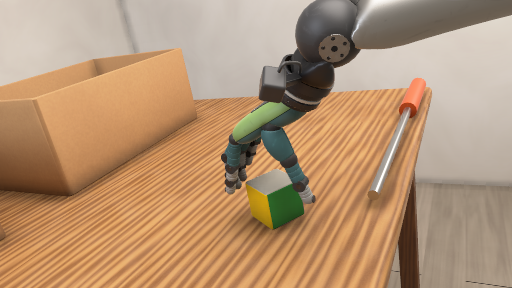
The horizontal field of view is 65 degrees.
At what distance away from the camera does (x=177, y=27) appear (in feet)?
7.58

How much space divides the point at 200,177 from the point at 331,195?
26.6 centimetres

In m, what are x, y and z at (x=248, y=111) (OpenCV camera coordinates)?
(-0.021, -0.090, 1.127)

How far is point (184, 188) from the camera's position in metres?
0.73

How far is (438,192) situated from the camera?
1943 millimetres

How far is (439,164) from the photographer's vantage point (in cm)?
198.1

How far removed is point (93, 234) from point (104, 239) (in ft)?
0.11

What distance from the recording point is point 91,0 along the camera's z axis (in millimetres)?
2226

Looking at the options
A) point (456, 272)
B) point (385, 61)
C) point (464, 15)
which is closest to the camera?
point (464, 15)

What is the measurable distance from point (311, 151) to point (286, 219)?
0.25m

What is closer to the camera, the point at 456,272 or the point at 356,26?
the point at 356,26

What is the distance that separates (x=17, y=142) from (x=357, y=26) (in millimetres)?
696

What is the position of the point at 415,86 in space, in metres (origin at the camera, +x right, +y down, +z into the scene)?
(0.371, -0.134, 0.943)

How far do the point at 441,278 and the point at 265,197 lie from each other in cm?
116.5

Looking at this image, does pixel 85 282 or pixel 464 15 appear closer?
pixel 464 15

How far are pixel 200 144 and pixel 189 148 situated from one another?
0.03 metres

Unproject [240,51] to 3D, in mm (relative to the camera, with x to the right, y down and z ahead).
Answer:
(-84, -502, 2200)

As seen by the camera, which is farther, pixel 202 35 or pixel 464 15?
pixel 202 35

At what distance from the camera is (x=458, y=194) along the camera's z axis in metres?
1.90

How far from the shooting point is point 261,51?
84.55 inches

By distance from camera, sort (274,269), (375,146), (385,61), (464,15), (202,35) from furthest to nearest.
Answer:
(202,35)
(385,61)
(375,146)
(274,269)
(464,15)

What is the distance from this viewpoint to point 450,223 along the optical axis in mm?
1704

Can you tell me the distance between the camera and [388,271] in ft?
1.50
